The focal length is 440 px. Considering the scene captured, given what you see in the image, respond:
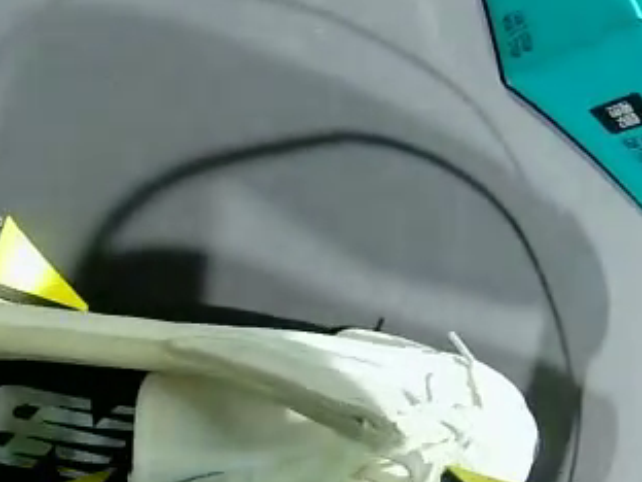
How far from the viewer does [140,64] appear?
7.10 inches

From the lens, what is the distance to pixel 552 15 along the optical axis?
11.36 inches

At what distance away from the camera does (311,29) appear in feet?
0.775

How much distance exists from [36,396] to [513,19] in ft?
1.366

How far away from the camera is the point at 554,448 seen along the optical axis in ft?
0.946

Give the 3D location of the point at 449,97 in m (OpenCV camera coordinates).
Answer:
(0.090, -0.102, 0.286)

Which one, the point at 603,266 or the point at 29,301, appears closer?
the point at 29,301

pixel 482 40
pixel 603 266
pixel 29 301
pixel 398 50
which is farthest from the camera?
pixel 603 266

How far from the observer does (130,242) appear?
163 mm

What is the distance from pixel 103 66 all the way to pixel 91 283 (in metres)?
0.100

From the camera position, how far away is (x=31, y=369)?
3.85 inches

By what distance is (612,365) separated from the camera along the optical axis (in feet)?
1.200

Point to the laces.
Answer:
(420, 431)

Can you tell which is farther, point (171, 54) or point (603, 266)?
point (603, 266)

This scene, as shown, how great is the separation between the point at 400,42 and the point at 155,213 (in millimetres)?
203

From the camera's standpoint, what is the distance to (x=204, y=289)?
175 millimetres

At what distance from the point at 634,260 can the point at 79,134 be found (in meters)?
0.566

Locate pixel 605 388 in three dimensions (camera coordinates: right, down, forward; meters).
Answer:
(0.292, 0.131, 0.353)
